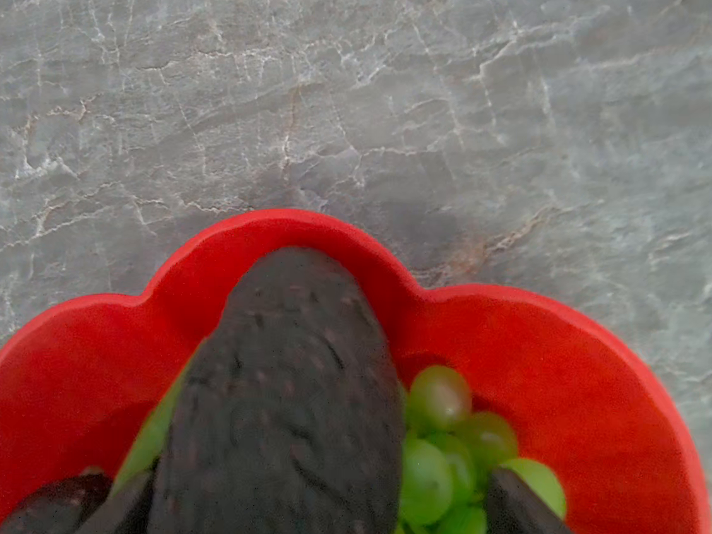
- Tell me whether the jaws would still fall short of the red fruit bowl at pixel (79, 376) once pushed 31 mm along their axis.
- yes
